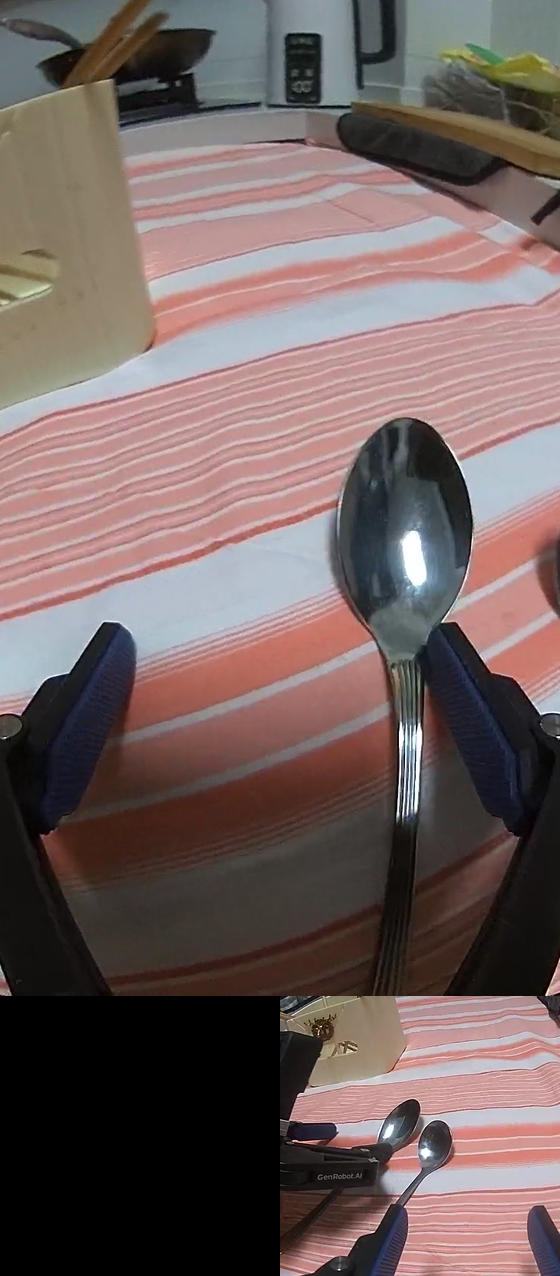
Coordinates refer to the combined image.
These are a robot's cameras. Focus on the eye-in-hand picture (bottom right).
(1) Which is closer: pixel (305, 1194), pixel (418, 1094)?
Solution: pixel (305, 1194)
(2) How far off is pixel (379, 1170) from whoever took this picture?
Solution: 25.5 cm
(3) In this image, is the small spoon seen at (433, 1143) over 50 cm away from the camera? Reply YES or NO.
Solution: NO
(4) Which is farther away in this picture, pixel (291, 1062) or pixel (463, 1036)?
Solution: pixel (463, 1036)
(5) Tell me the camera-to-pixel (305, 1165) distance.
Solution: 16.3 cm
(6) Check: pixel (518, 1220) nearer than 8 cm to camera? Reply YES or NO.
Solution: NO
